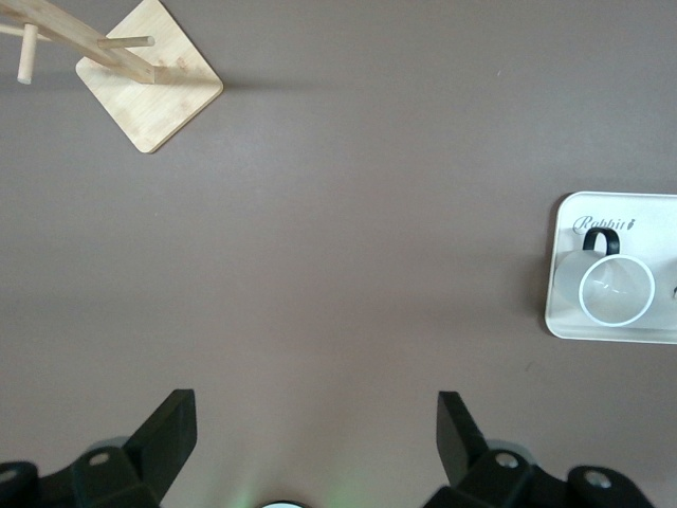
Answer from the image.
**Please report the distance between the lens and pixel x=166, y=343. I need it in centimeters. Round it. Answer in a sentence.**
Pixel x=166, y=343 has a depth from the camera of 66 centimeters.

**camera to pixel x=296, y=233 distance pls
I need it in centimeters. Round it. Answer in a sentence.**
The camera is separated from pixel x=296, y=233 by 63 centimeters.

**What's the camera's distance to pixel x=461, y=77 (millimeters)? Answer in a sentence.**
Pixel x=461, y=77 lies at roughly 579 millimeters from the camera.

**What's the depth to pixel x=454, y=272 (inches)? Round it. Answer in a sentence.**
The z-distance from the camera to pixel x=454, y=272 is 25 inches.

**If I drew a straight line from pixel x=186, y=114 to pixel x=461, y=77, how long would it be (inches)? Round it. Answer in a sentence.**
A string stretched from pixel x=186, y=114 to pixel x=461, y=77 would measure 16 inches.

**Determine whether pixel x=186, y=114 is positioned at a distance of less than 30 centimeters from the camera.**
No

